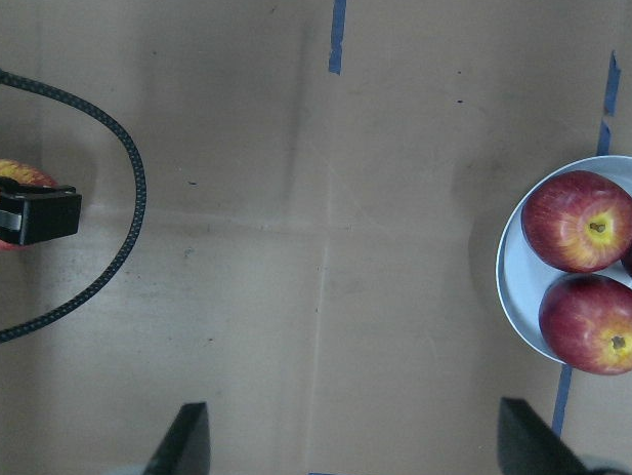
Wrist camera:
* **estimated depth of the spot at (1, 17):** 40 cm.
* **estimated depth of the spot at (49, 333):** 43 cm.
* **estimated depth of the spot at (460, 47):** 40 cm.
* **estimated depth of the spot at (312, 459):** 45 cm.
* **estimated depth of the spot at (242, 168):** 41 cm.
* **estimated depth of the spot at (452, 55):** 40 cm.
